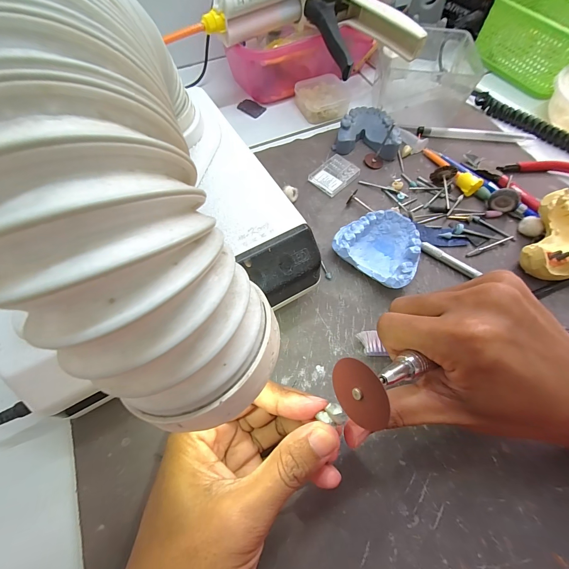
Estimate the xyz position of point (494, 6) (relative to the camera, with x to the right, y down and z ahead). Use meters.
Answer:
(0.261, -0.345, 0.359)

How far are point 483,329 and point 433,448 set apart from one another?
113 mm

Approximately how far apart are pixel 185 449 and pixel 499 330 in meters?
0.158

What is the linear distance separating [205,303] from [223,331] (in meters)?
0.012

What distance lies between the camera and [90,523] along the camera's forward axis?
0.578 feet

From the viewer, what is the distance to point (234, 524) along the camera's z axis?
0.390 ft

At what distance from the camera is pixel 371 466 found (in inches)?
7.48

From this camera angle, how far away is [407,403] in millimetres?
152

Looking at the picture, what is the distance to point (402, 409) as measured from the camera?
0.151 metres

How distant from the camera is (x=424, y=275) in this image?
0.253 meters

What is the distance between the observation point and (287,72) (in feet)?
1.141

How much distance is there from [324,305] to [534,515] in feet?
0.608

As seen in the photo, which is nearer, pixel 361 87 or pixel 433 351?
pixel 433 351

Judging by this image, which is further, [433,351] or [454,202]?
[454,202]

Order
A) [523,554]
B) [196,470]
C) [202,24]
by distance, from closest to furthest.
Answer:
[196,470] < [523,554] < [202,24]

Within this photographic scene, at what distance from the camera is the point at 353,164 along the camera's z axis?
0.302 metres

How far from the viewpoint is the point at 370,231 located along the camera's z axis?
0.821 ft

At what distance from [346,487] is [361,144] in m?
0.324

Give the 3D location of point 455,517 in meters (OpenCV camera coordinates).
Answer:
(0.106, 0.144, 0.178)

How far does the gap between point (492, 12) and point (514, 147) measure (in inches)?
7.53

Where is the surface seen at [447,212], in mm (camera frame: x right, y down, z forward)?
(155, -69, 276)

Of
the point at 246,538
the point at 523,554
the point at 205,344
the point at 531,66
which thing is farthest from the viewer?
the point at 531,66

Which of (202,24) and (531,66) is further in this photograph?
(531,66)
